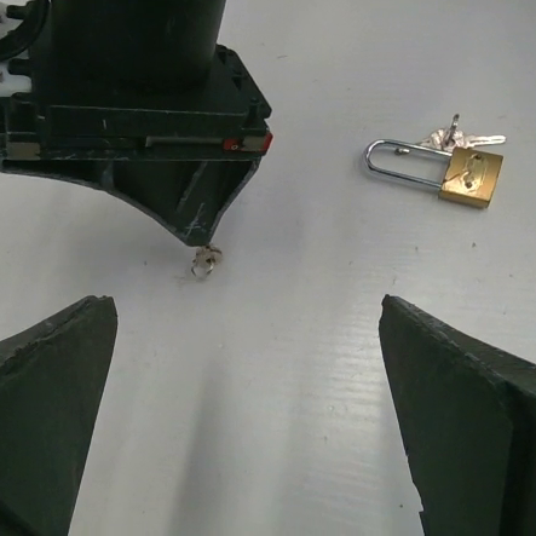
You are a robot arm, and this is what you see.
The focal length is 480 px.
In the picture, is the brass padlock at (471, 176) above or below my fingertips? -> Above
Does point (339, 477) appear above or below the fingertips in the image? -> Below
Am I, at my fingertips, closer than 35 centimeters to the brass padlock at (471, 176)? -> Yes
